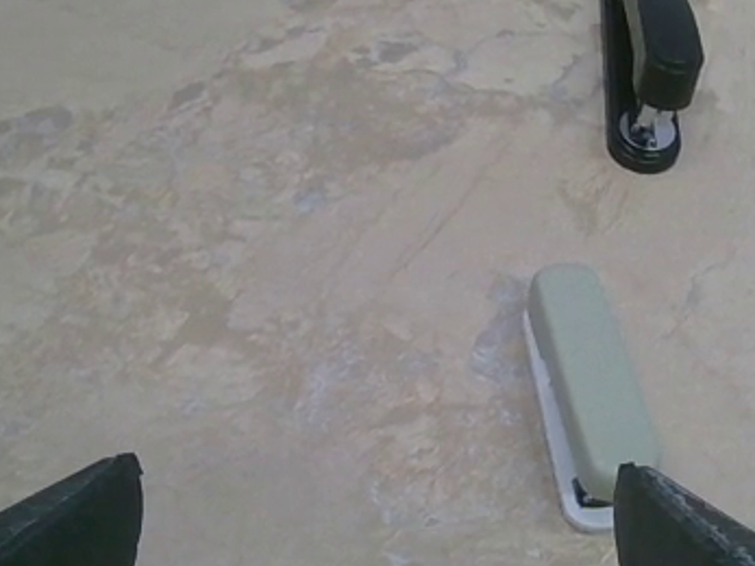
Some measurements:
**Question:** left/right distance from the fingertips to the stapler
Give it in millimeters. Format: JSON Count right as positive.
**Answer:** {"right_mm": 115}

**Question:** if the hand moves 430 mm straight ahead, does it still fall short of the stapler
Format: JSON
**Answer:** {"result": false}

